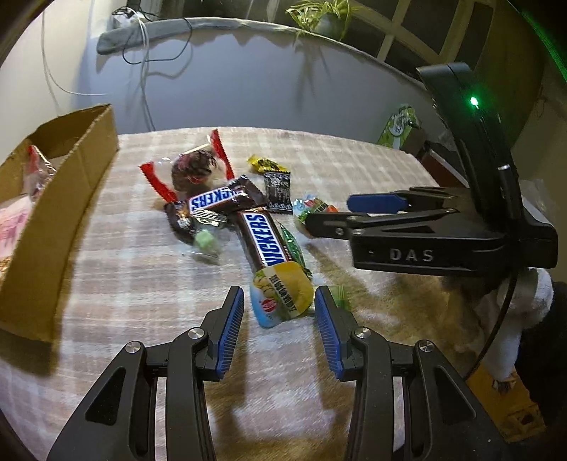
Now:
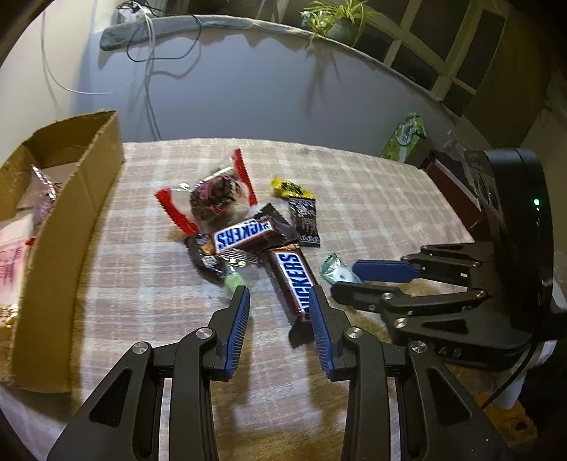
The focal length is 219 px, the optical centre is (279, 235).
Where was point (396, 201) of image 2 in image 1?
[378, 178]
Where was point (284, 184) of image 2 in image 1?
[260, 161]
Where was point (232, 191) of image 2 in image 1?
[208, 163]
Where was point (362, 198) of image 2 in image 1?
[342, 174]
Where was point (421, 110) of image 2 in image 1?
[414, 101]
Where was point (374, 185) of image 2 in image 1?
[355, 164]
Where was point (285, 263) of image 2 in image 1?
[252, 222]
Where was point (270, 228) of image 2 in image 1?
[241, 194]
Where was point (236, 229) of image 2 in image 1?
[209, 195]
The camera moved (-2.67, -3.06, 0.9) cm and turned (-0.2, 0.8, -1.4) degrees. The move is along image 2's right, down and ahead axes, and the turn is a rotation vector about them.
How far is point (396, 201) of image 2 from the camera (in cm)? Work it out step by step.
Match in image 1: (378, 178)
Lens distortion: too large to triangulate
Depth by eye: about 28.4 cm
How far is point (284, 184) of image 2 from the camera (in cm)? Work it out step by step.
Match in image 1: (260, 161)
Lens distortion: small
With the camera's turn undone = (260, 161) rotated by (0.2, -0.8, 1.4) degrees = (259, 160)
Parallax in x = 259 - 284 = -25 px
Pixels from centre = 259 - 279 = -20 px
Depth = (focal length * move right - pixels from centre * move ahead) / parallax = (219 * (-2.67) - (-20) * 0.9) / (-25) = (-584.73 - (-18)) / (-25) = -566.73 / (-25) = 22.7 cm
